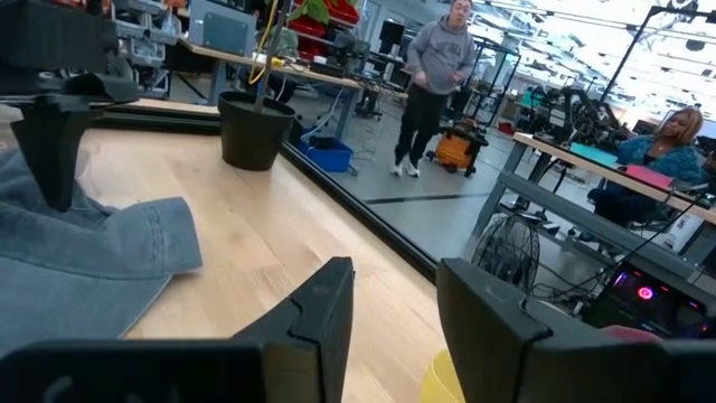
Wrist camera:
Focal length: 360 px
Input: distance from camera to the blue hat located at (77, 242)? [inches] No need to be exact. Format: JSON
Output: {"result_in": 10}
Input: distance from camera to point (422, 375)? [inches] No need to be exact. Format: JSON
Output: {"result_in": 12}
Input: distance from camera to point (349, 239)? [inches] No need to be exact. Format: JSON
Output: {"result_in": 19}
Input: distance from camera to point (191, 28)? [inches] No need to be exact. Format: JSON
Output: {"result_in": 74}
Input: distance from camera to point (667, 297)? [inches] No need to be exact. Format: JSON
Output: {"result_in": 66}
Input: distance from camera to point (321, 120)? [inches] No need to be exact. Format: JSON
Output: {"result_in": 131}
